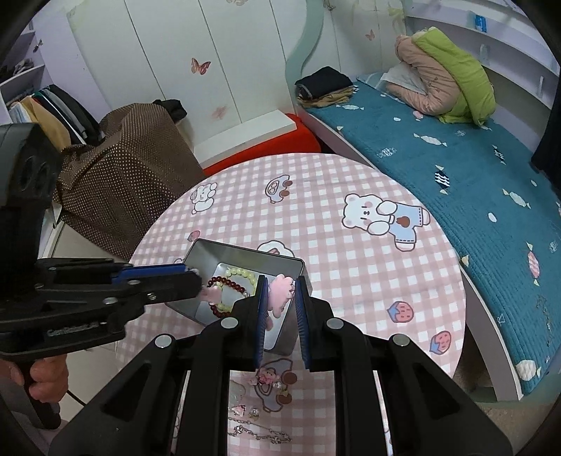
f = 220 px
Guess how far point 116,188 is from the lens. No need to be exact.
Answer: 59 centimetres
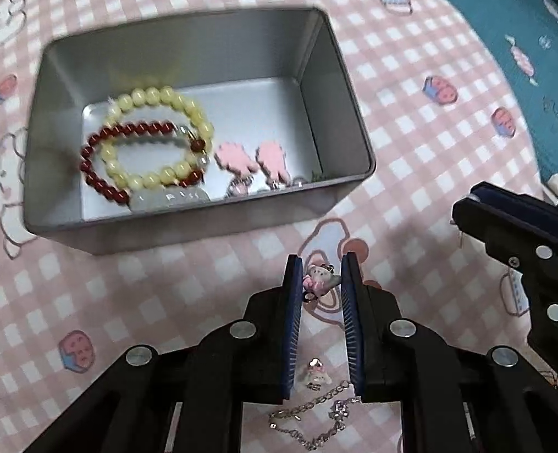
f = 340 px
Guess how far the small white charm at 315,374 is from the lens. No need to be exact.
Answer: 17 centimetres
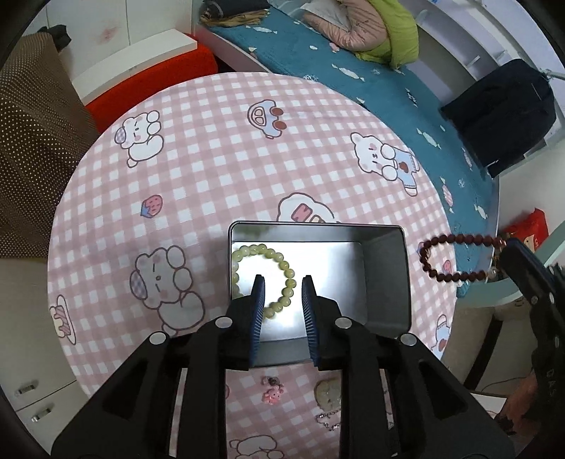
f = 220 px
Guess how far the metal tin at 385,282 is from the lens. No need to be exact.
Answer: 19 centimetres
